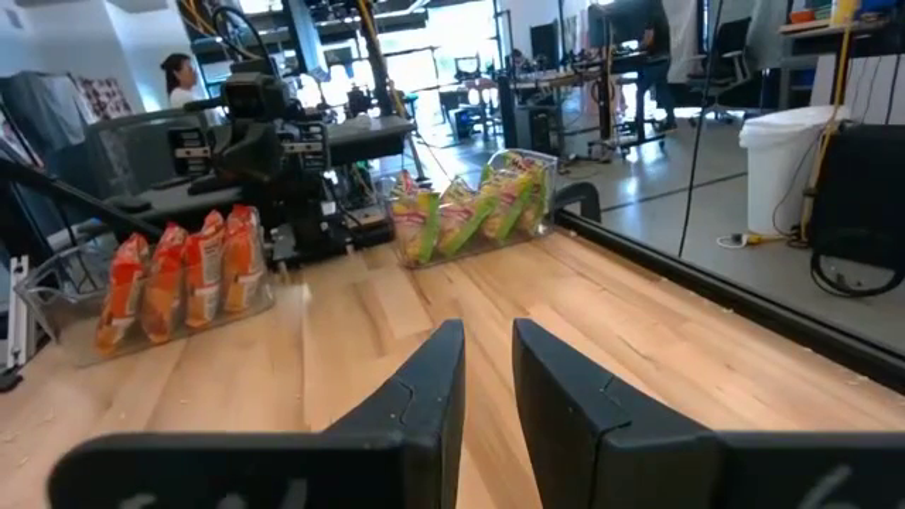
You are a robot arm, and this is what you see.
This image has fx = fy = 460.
depth of the orange packet at (205, 241)
Answer:
556 millimeters.
i need the depth for the orange-red Maruchan packet at (130, 259)
Answer:
540 millimeters.
